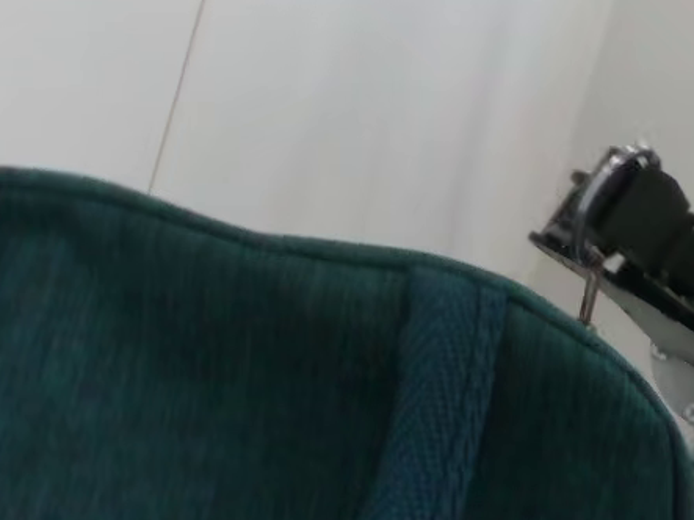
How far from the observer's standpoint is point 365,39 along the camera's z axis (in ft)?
2.789

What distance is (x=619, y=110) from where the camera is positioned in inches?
60.46

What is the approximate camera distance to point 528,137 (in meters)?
1.338

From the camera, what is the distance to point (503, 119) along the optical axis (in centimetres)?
122.3

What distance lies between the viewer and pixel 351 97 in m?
0.855

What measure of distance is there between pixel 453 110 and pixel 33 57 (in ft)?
2.040

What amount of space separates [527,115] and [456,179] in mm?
232

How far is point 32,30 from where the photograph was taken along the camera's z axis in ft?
1.705

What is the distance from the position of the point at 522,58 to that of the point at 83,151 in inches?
30.51

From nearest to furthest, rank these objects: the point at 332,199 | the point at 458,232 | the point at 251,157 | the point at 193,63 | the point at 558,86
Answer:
the point at 193,63 < the point at 251,157 < the point at 332,199 < the point at 458,232 < the point at 558,86

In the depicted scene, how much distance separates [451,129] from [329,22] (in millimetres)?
325

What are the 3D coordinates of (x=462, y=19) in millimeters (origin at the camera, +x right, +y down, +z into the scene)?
(124, -259, 1028)

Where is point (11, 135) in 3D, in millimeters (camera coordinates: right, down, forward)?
(-186, -69, 527)

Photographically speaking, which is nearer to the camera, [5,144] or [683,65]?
[5,144]

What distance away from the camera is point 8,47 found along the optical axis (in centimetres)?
50.9

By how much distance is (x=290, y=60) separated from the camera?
75.1 centimetres

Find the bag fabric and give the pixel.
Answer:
[226,418]

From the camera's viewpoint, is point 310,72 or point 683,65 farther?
point 683,65
